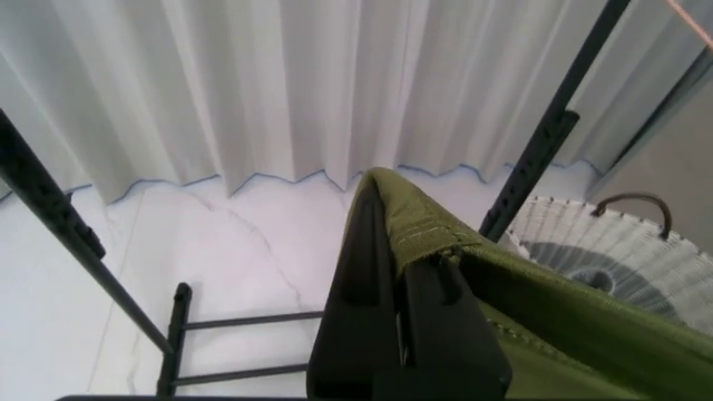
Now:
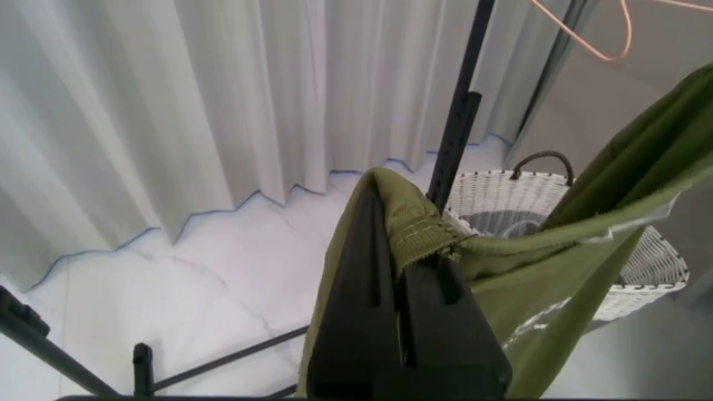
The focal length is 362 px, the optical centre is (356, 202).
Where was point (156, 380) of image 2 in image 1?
[190, 320]
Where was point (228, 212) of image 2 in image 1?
[289, 182]
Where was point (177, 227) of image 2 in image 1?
[238, 182]
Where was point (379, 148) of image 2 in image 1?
[455, 152]
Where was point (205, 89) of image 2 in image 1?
[292, 57]
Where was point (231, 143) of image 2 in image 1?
[305, 114]
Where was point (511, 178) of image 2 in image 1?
[592, 214]
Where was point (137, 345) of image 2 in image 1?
[181, 284]
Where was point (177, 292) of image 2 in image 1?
[226, 244]
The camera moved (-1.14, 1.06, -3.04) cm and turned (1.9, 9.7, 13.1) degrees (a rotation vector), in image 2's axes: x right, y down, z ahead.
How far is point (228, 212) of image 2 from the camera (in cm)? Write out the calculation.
Same point in image 1: (289, 182)
Lens distortion: small
Without the rotation = (289, 182) rotated by (-1.9, -9.7, -13.1) degrees = (222, 217)
Parallax in x = 222 − 228 = -6 px, too small to triangulate
Depth by eye ≈ 136.0 cm
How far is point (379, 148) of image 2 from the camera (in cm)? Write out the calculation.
Same point in image 1: (455, 152)
Lens distortion: small
Without the rotation = (455, 152) rotated by (-1.9, -9.7, -13.1) degrees = (380, 152)
Parallax in y = 152 − 148 = 4 px, too small to triangulate
Depth by eye ≈ 150.8 cm
